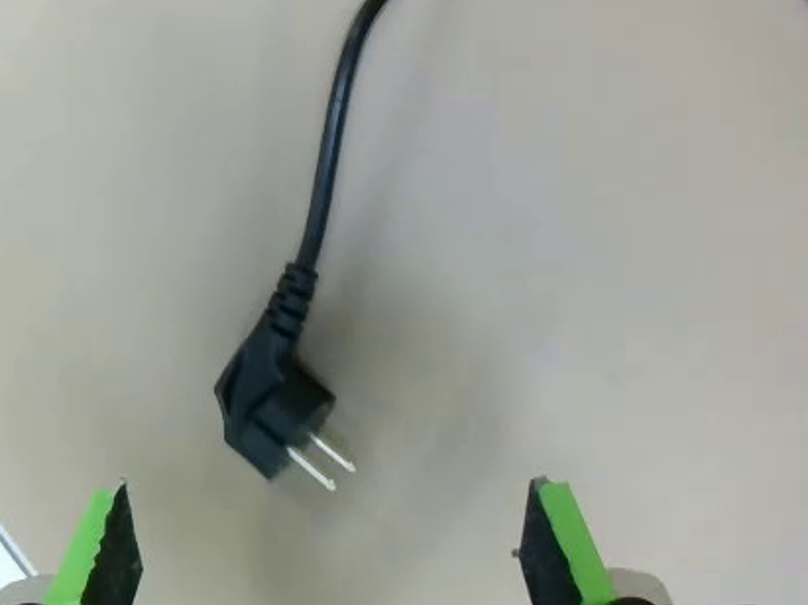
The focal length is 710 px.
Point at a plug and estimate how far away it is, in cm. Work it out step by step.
Position in the image: (274, 403)
Edge pixels: (218, 396), (314, 376)
Span in pixels = sqrt((314 - 218)^2 + (396 - 376)^2) = 98 px
Actual span ≈ 3.2 cm
Distance = focal length * actual span / span in pixels = 710 * 3.2 / 98 = 23.2 cm
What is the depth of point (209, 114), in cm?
24.7
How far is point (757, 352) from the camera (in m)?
0.240
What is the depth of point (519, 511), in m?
0.250
